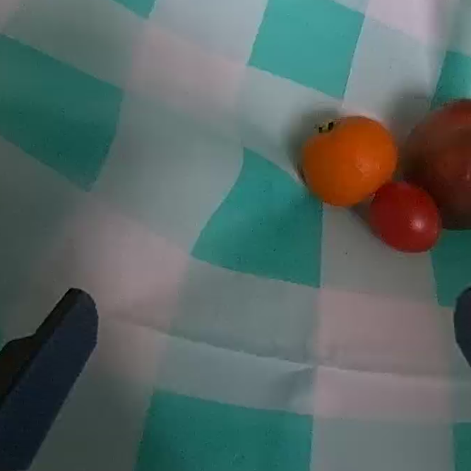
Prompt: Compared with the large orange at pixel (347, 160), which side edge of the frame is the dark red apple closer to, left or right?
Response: right

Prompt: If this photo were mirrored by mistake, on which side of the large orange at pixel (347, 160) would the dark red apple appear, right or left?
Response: left

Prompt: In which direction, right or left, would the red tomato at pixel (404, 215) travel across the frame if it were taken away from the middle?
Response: right

